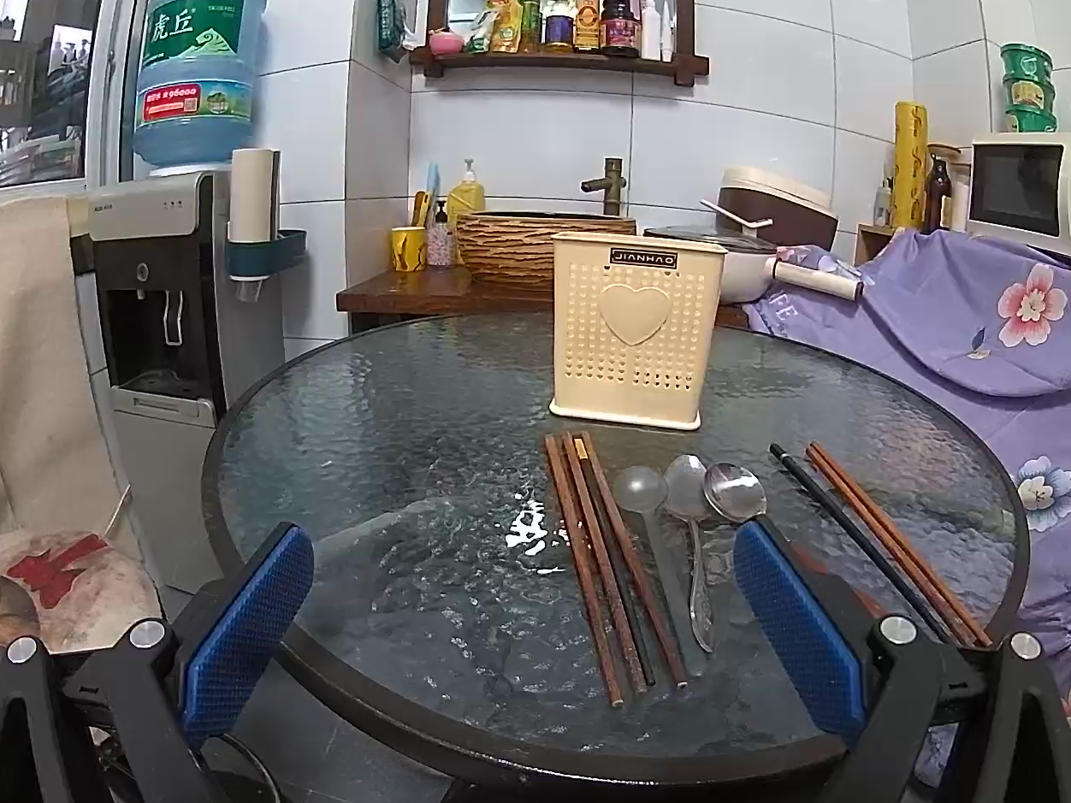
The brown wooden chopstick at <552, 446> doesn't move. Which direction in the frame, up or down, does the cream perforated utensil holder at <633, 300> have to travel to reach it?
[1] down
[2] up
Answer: 1
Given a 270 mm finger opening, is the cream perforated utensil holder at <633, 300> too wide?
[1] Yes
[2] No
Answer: 2
